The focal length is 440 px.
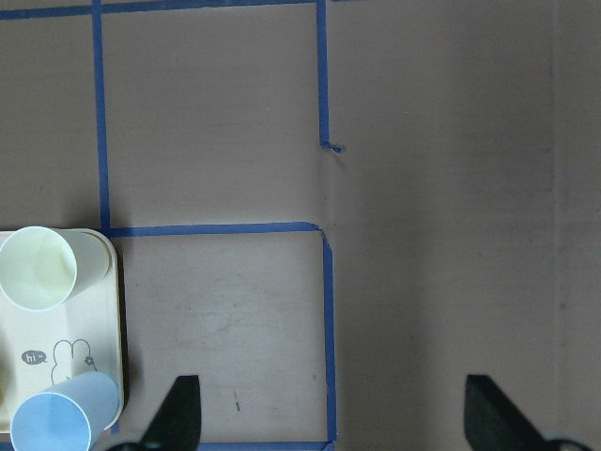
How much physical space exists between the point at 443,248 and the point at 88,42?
1.439 feet

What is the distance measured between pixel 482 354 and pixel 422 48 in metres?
0.328

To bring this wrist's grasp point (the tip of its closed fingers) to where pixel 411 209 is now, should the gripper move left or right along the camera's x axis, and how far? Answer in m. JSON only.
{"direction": "right", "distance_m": 0.102}

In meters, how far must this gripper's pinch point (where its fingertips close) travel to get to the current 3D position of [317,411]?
0.341

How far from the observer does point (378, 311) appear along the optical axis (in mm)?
465

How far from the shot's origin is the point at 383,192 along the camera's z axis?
0.460 meters

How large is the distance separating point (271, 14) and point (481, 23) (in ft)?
0.715

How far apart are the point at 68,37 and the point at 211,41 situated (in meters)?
0.157

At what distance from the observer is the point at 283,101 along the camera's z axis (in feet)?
1.513

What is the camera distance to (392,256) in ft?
1.516

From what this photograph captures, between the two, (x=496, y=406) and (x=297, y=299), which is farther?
(x=297, y=299)

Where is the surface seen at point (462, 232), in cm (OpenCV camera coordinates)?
(16.8, 0.5, 45.8)

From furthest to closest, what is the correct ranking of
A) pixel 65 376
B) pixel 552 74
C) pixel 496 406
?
pixel 65 376 → pixel 552 74 → pixel 496 406

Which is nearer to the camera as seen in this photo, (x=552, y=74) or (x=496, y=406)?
(x=496, y=406)

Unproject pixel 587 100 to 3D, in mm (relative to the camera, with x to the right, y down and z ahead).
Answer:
(294, -132, 449)

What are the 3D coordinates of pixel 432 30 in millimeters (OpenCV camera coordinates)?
(135, -205, 452)

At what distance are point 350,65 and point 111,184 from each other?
287mm

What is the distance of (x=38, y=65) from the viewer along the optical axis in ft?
1.543

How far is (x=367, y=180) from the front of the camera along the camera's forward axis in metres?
0.460

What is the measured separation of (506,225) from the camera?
45.6cm

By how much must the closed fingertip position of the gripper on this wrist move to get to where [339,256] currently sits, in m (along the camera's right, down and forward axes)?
(0.027, -0.027, 0.304)

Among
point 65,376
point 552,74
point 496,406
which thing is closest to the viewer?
point 496,406

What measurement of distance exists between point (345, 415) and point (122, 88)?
426 mm

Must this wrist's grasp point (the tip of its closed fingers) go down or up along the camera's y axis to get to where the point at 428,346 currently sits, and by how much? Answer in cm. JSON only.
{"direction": "down", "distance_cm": 6.9}

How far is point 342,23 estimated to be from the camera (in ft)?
1.495

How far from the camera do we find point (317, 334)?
46.8 cm
